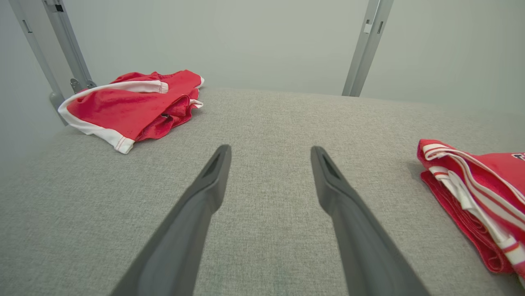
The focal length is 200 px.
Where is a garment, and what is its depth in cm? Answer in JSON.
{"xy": [128, 111], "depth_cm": 28.8}
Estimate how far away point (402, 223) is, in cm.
19.3
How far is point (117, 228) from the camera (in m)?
0.176
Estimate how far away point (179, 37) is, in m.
0.662
